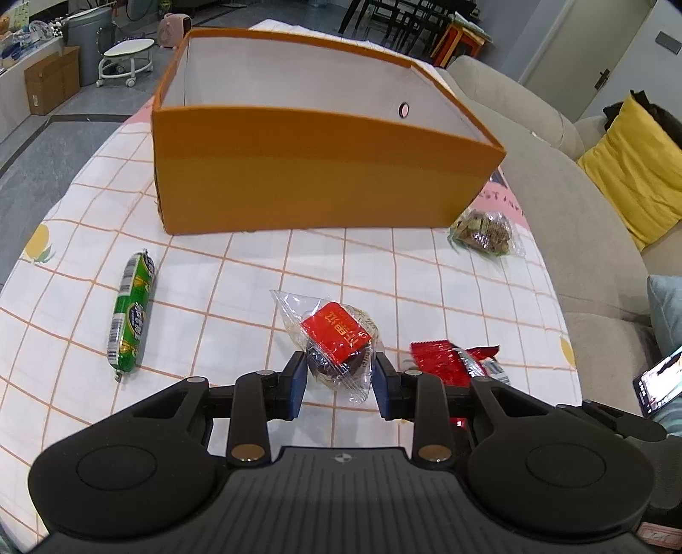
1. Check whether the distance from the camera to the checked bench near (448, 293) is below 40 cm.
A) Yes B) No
A)
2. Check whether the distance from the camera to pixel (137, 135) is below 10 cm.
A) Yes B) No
B)
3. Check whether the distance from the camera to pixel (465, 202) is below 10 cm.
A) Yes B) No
B)
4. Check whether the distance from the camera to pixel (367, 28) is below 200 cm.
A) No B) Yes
A)
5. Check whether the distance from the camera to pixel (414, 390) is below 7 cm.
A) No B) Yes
A)
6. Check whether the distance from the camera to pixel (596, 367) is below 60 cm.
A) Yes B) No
A)
